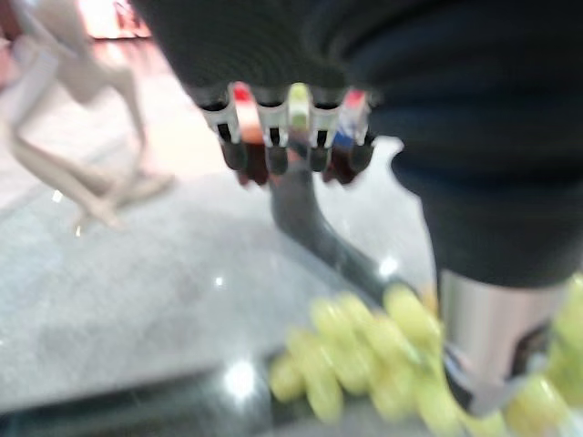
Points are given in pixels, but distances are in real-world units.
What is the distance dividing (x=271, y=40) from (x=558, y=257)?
0.072 metres

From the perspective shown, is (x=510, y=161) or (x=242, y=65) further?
(x=242, y=65)

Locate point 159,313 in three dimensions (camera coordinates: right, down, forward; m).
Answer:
(-0.110, 0.062, 0.228)

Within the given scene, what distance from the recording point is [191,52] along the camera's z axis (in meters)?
0.067

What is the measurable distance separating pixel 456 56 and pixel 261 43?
0.042 meters

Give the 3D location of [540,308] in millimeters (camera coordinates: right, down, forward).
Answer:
(52, 16, 62)

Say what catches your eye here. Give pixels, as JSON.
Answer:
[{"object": "grapes", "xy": [364, 359]}]

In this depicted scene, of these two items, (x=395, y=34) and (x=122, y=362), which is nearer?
(x=395, y=34)

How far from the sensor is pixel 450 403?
0.578ft

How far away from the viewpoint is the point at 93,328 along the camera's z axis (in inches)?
8.54

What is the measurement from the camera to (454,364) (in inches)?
3.35

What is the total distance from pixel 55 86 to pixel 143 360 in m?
0.266

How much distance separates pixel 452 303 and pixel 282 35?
2.96 inches

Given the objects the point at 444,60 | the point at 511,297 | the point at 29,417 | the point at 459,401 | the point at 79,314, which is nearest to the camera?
the point at 444,60

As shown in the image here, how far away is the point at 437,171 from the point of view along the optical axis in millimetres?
54

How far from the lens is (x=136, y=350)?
205 mm

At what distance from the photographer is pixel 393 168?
0.064 meters

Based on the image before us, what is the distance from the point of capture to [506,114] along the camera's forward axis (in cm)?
4.1
